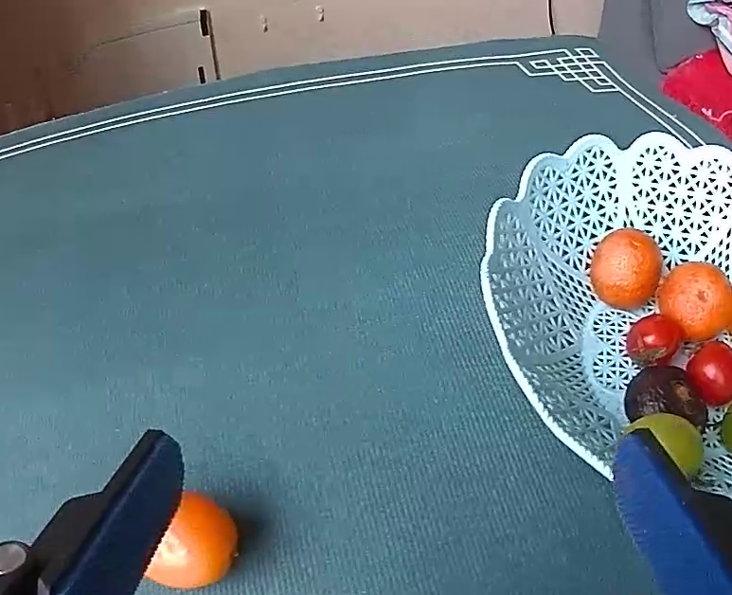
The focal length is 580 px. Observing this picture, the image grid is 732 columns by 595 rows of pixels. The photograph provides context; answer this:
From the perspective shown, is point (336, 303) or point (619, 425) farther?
point (336, 303)

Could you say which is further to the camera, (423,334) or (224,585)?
(423,334)

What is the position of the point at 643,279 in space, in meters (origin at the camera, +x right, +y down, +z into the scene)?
(0.129, -0.008, 0.250)

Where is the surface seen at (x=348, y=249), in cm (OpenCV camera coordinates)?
(-0.9, -2.6, 31.1)

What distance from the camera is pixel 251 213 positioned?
1.086ft

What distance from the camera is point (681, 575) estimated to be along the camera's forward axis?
0.246ft

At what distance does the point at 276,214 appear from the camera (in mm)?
331

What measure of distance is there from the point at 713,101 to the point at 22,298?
147.5 centimetres

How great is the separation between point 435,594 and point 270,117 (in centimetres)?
32.7

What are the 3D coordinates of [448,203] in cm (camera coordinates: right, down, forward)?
(4.8, -5.5, 33.6)

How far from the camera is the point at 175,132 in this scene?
392mm

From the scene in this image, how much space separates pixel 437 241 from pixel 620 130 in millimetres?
185

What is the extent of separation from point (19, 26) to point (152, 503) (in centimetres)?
137.9

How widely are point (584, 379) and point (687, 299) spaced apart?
0.199 feet

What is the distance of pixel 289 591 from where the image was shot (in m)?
0.197

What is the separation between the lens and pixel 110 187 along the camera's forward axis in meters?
0.351

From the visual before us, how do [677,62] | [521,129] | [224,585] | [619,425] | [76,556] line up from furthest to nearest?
[677,62], [521,129], [619,425], [224,585], [76,556]

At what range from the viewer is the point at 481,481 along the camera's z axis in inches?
8.87

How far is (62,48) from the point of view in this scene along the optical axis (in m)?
1.134

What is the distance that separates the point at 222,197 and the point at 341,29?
116.3 centimetres

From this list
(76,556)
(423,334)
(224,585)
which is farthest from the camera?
(423,334)

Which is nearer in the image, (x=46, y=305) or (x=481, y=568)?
(x=481, y=568)

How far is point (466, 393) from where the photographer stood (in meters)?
0.252
